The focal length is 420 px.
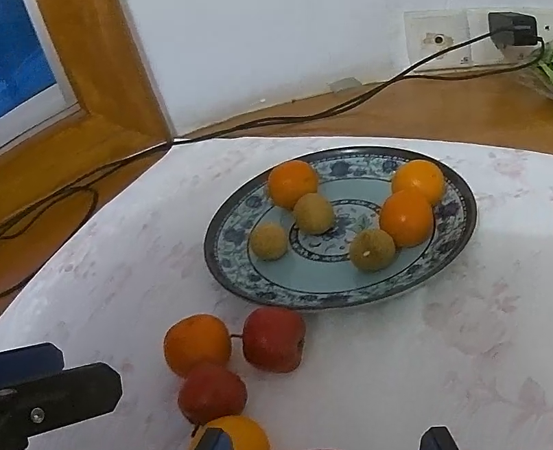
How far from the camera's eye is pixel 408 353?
192 mm

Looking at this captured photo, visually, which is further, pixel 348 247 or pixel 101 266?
pixel 101 266

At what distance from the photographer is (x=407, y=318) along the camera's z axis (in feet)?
0.69

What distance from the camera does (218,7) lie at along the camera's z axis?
0.48 m

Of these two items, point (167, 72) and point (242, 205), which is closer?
point (242, 205)

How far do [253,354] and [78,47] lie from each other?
471 mm

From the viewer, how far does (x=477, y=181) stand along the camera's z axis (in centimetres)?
29.7

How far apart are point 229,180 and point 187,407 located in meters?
0.25

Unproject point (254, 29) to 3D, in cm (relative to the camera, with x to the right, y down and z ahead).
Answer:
(-3.4, -25.3, 50.3)

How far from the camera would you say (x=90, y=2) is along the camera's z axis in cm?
43.7

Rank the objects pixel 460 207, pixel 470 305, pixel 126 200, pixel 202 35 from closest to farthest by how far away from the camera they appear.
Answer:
pixel 470 305 → pixel 460 207 → pixel 126 200 → pixel 202 35

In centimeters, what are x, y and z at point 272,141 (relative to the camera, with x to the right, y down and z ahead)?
(-0.5, -9.0, 45.2)

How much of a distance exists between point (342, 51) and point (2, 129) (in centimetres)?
54.6

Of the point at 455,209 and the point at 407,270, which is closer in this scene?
the point at 407,270

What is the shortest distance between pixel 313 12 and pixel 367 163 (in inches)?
11.17

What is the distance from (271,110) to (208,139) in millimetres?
92

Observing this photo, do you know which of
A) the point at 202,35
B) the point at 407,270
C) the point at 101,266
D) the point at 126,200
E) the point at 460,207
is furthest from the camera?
the point at 202,35

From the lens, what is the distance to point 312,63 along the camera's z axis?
21.09 inches

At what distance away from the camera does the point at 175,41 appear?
498mm

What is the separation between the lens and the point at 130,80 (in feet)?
1.65

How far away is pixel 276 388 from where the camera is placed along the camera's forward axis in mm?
196

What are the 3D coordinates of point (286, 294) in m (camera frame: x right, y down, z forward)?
(0.006, 0.039, 0.237)

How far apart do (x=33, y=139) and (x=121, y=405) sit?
47.6 cm
